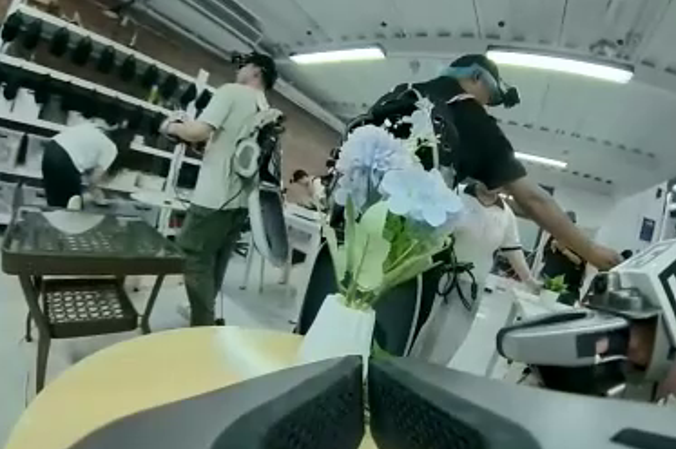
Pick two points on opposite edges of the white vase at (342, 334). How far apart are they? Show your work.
Physical size ≈ 5.5 cm
Endpoints: (313, 326), (370, 342)
Size in the image = √((370 − 313)² + (342 − 326)²) = 59 px
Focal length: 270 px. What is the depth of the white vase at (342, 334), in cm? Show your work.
Depth = focal length × physical size ÷ size in the image = 270 × 5.5 ÷ 59 = 25.2 cm
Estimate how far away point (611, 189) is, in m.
4.13
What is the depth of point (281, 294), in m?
2.47
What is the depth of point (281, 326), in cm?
190.0
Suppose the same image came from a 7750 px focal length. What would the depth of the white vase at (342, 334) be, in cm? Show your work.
Depth = focal length × physical size ÷ size in the image = 7750 × 5.5 ÷ 59 = 722.5 cm
